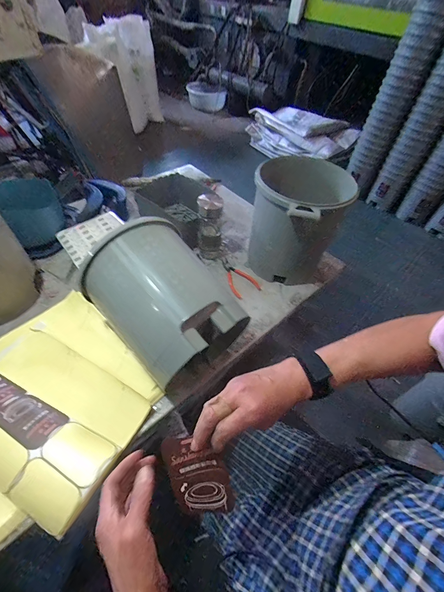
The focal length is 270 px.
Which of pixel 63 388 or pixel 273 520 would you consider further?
pixel 63 388

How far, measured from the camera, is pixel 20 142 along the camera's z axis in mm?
1693

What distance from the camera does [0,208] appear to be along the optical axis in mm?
710

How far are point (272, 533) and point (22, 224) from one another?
909mm

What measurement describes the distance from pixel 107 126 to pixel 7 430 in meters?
1.75

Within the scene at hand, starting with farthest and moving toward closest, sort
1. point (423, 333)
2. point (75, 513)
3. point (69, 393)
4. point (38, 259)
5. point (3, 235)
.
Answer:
point (38, 259), point (3, 235), point (69, 393), point (75, 513), point (423, 333)

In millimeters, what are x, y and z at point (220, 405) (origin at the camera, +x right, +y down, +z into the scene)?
(-2, 119, 292)

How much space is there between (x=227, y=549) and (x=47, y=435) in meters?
0.36

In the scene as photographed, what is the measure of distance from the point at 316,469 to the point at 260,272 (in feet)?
1.68

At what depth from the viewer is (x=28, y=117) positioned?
144.8 centimetres

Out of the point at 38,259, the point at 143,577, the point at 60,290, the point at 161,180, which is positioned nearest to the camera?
the point at 143,577

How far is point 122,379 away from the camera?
543 millimetres

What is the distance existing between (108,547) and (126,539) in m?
0.03

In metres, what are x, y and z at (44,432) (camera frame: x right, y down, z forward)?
(-0.304, 0.233, 0.461)

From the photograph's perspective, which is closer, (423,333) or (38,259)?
(423,333)

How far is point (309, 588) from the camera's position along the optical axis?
12.30 inches

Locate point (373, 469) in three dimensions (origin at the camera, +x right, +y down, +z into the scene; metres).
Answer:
(0.244, 0.279, 0.435)

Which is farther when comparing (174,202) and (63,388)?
(174,202)

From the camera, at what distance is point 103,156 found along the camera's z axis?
1.73 meters

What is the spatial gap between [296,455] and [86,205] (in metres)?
0.93

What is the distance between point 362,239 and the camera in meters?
0.55

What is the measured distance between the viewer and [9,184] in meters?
0.71

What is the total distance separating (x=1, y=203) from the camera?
2.324 ft
